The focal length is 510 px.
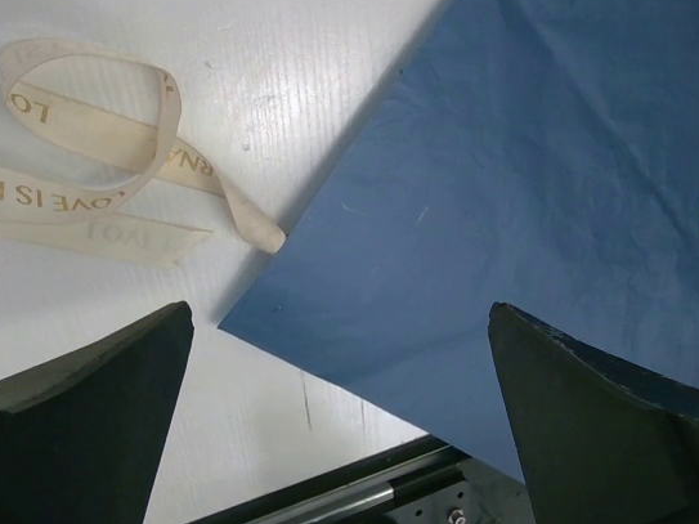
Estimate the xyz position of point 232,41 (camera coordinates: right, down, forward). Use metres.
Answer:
(-0.060, -0.112, 0.254)

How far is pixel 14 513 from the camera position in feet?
0.232

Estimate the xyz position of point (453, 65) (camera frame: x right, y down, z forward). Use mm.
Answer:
(62, -118, 301)

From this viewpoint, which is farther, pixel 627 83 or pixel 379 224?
pixel 627 83

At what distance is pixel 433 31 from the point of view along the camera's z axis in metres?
0.289

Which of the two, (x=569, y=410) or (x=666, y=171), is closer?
(x=569, y=410)

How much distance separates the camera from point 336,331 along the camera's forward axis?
328 mm

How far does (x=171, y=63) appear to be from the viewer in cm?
24.7

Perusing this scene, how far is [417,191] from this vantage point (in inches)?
12.54

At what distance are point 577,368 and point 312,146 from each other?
22.1 centimetres

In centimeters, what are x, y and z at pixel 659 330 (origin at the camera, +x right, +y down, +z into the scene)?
(28.6, 6.3, 46.6)

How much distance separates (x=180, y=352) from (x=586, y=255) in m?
0.349

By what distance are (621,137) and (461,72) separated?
153mm

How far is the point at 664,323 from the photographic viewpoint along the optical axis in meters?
0.466

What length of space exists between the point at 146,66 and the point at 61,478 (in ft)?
0.696

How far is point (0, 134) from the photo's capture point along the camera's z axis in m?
0.228

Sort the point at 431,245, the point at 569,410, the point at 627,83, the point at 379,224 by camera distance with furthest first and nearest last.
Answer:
1. the point at 627,83
2. the point at 431,245
3. the point at 379,224
4. the point at 569,410

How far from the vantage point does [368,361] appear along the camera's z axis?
34.6 cm

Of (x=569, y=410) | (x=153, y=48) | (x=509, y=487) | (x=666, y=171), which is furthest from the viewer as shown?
(x=509, y=487)

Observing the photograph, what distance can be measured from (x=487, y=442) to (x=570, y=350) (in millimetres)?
350

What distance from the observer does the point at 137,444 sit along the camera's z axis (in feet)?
0.365

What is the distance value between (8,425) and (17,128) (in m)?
0.211

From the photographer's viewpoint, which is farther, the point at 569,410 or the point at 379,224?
the point at 379,224
